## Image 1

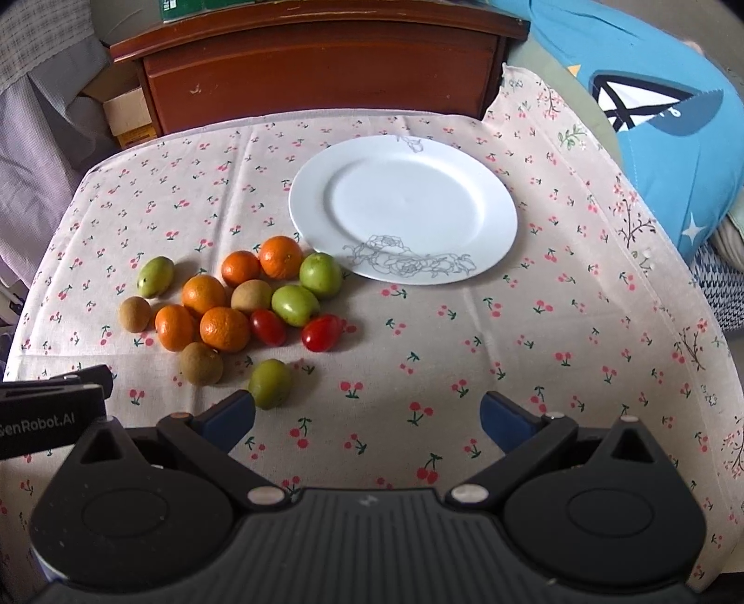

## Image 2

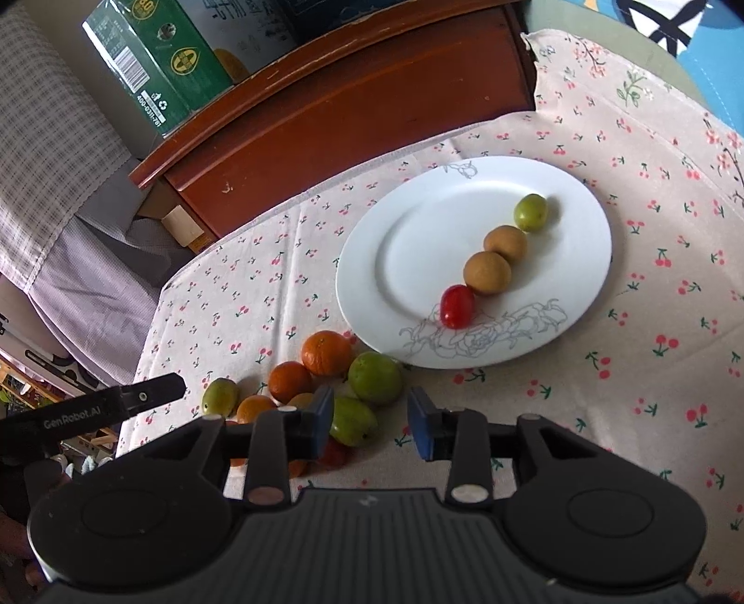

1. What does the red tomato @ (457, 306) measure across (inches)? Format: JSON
{"answer_in": 0.8}
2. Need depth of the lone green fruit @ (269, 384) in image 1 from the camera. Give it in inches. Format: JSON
{"answer_in": 7.6}
